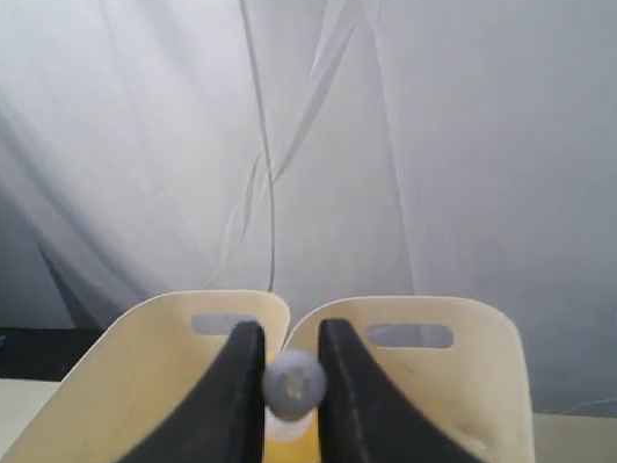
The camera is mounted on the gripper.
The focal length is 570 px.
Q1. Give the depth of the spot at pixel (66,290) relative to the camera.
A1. 110.2 cm

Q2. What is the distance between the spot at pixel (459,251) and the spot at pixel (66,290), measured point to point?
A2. 79.5 cm

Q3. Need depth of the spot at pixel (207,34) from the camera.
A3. 57.8 cm

